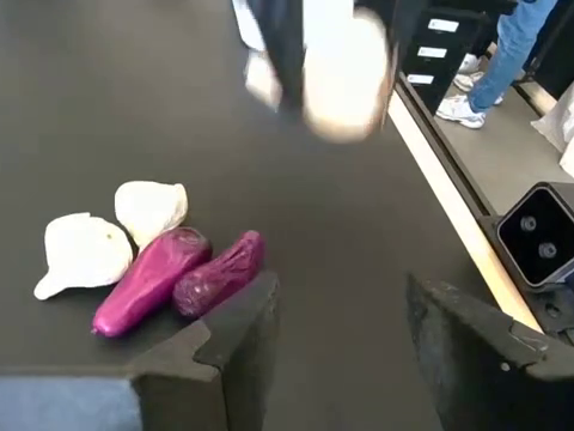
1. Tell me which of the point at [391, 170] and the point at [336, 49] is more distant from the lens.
point at [391, 170]
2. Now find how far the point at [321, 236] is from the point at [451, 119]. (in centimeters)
171.8
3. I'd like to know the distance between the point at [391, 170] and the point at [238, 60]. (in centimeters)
16.4
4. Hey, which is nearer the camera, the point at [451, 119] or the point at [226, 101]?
point at [226, 101]
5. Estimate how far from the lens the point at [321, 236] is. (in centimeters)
22.0
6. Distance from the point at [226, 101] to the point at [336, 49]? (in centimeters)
15.7
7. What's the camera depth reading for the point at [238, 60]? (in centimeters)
33.2
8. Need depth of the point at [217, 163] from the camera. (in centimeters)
24.5
